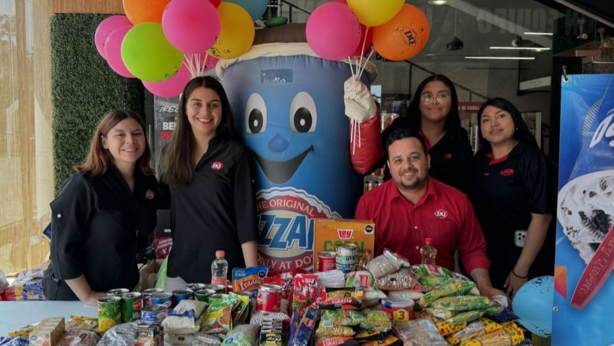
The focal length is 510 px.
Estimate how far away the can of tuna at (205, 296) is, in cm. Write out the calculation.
Edges: (193, 296), (215, 292)
Actual size ≈ 7.9 cm
Apparent size = sqrt((215 - 193)^2 + (296 - 292)^2) = 22 px
Distance = focal length * actual size / apparent size = 510 * 7.9 / 22 = 183.1 cm
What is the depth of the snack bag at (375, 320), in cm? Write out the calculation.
Edges: (360, 323), (391, 328)
Actual size ≈ 10.1 cm
Apparent size = sqrt((391 - 360)^2 + (328 - 323)^2) = 31 px
Distance = focal length * actual size / apparent size = 510 * 10.1 / 31 = 166.2 cm
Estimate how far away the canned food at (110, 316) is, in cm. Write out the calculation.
Edges: (104, 297), (104, 332)
Actual size ≈ 12.1 cm
Apparent size = 332 - 297 = 35 px
Distance = focal length * actual size / apparent size = 510 * 12.1 / 35 = 176.3 cm
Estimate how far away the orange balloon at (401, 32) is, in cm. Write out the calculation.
Edges: (377, 54), (426, 16)
Actual size ≈ 30.3 cm
Apparent size = sqrt((426 - 377)^2 + (54 - 16)^2) = 62 px
Distance = focal length * actual size / apparent size = 510 * 30.3 / 62 = 249.2 cm
